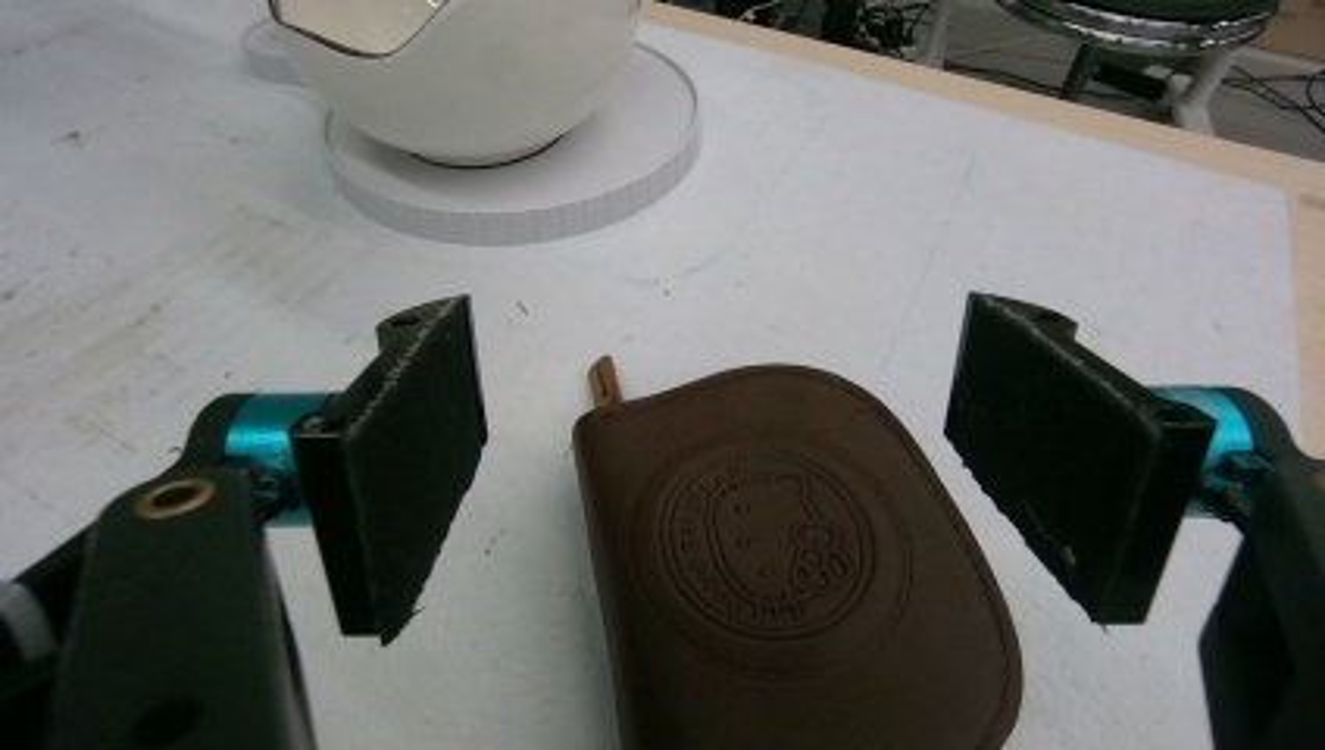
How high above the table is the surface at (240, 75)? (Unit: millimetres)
Measured up from the table, the surface at (240, 75) is at 0 mm.
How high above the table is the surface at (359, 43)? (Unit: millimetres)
Relative to the table, the height of the surface at (359, 43) is 70 mm.
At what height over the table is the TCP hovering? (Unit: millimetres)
The fingertips are 72 mm off the table.
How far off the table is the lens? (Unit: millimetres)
The camera is 162 mm above the table.
